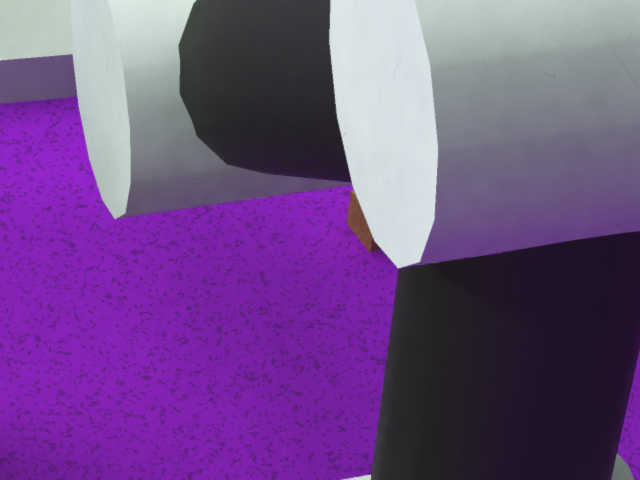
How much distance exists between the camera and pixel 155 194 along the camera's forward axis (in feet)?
3.307

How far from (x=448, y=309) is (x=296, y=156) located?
0.126 m

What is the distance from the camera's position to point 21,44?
1361 millimetres

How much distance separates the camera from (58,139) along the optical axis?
1324 millimetres

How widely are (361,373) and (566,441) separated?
0.411 metres

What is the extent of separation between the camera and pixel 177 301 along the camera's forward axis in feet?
4.137

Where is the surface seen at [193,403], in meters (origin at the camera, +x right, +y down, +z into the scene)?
(-0.053, 0.068, 1.222)

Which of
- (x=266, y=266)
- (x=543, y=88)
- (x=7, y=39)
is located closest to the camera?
(x=543, y=88)

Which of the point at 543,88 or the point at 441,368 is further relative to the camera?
the point at 441,368

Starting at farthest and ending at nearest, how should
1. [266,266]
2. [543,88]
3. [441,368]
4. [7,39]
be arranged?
[7,39] > [266,266] > [441,368] > [543,88]

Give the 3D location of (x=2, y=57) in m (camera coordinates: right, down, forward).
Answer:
(-0.144, -0.082, 1.319)

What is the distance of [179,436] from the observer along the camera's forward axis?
1.208 m

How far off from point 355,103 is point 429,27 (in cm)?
7.2

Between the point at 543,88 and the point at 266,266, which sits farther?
the point at 266,266

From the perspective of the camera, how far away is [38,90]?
1336 mm

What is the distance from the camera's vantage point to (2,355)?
1.231m

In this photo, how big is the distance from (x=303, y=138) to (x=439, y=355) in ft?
0.334

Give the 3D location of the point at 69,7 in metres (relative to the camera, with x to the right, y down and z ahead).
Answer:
(-0.119, -0.110, 1.382)

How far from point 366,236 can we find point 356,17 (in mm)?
513

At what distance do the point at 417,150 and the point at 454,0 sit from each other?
4.0 cm

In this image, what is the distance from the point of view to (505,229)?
0.750m

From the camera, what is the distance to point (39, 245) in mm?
1277
